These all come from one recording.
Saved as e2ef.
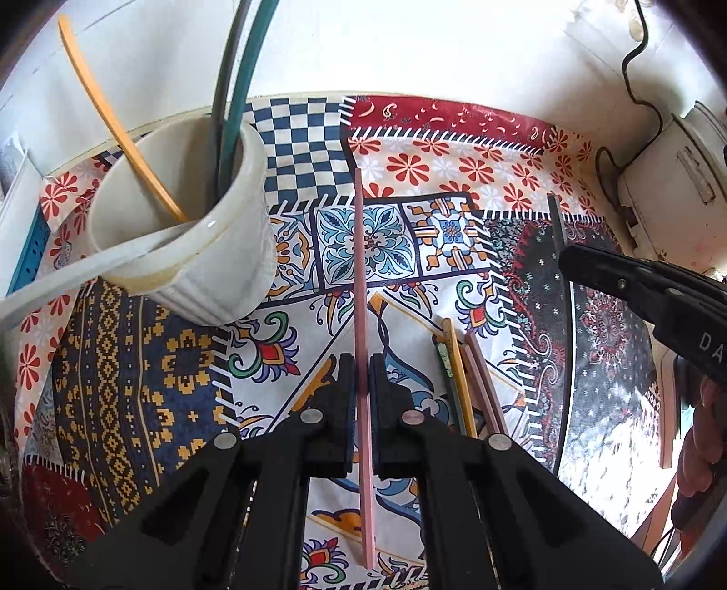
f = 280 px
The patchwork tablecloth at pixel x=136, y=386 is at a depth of 0.133 meters.
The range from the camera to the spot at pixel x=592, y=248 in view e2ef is 0.104 meters.
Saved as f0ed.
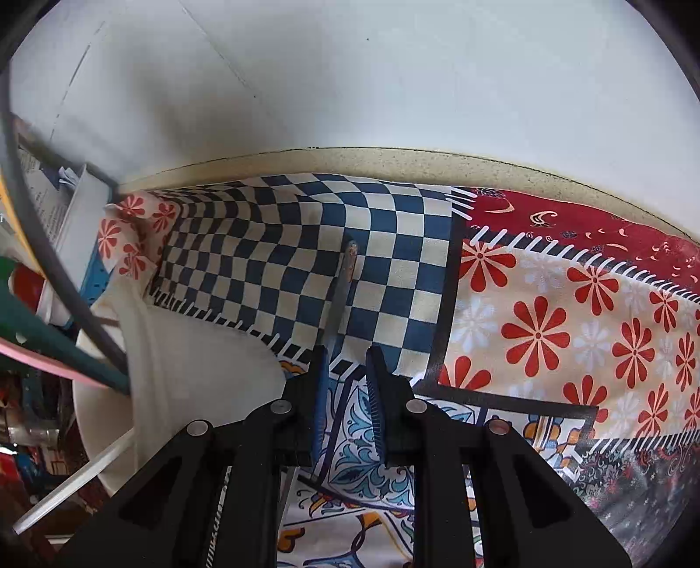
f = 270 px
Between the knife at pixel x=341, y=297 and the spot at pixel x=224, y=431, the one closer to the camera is the spot at pixel x=224, y=431.
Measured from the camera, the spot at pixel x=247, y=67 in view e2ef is 0.075 meters away.
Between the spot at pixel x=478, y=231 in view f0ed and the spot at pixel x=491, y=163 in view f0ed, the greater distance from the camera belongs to the spot at pixel x=478, y=231 in view f0ed.
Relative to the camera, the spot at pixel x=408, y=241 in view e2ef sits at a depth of 0.196 meters.
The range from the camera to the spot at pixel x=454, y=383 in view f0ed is 0.116 meters.
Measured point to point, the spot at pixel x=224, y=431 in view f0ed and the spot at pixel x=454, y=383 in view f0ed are 0.101 meters apart.
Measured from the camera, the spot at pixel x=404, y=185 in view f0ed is 0.104 meters away.
